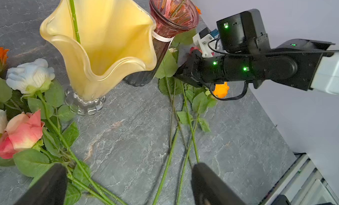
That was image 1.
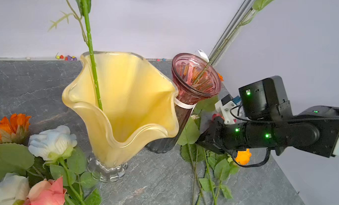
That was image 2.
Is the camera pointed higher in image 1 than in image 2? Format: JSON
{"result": "no"}
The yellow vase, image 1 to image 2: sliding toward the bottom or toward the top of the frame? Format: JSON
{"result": "toward the bottom"}
